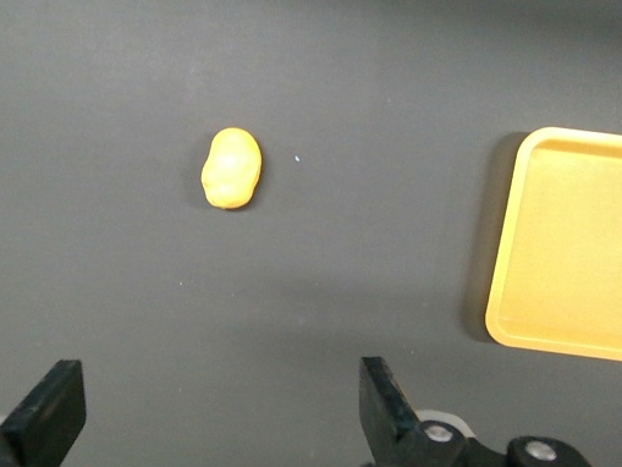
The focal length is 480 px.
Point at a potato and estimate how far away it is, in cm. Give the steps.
Position in the image: (231, 169)
Edge pixels: (219, 208), (245, 131)
Size in pixels = √((245 − 219)² + (208 − 131)²) = 81 px
Actual size ≈ 9.4 cm
Distance from the camera = focal length × actual size ÷ size in pixels = 480 × 9.4 ÷ 81 = 55.7 cm
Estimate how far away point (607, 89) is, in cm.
55.3
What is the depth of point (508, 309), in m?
0.587
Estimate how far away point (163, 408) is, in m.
0.628
